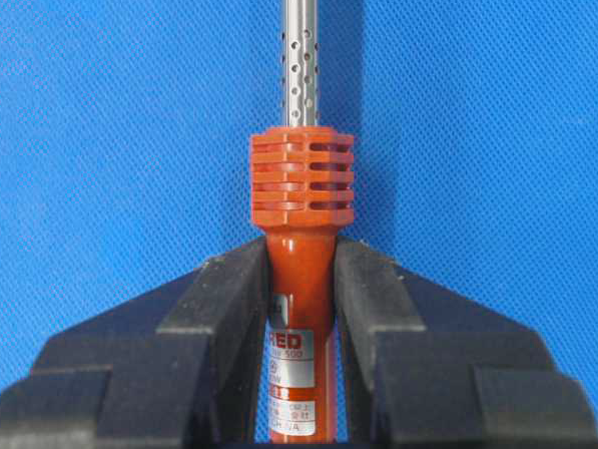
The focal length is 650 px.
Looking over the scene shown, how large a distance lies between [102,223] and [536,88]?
113mm

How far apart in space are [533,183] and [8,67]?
13.2cm

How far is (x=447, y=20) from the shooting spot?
16.3 cm

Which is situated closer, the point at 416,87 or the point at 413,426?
the point at 413,426

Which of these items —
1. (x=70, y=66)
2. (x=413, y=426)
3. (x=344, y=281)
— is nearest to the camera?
(x=413, y=426)

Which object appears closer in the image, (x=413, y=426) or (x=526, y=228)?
(x=413, y=426)

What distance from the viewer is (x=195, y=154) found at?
0.160m

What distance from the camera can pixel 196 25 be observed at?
160mm

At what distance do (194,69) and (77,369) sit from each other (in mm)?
101

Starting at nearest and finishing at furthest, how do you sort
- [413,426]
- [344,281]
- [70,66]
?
[413,426] → [344,281] → [70,66]

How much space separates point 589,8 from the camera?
0.537ft

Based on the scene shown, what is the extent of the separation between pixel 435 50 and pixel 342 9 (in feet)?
0.083

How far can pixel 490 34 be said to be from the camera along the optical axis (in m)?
0.163

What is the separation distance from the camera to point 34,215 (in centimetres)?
15.8

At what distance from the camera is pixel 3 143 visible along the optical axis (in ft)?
0.518

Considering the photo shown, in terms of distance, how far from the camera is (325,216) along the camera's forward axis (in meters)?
0.145

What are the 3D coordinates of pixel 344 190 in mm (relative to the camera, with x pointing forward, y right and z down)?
(150, 10, -8)

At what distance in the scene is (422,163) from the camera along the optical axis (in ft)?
0.533

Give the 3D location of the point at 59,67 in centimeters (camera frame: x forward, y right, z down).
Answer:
(15.8, -5.8, -3.8)

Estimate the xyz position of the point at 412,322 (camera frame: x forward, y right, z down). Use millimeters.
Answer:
(88, 15, 13)

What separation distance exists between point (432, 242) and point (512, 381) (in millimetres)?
91

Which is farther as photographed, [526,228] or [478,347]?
[526,228]

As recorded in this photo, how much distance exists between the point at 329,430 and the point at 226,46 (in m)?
0.096
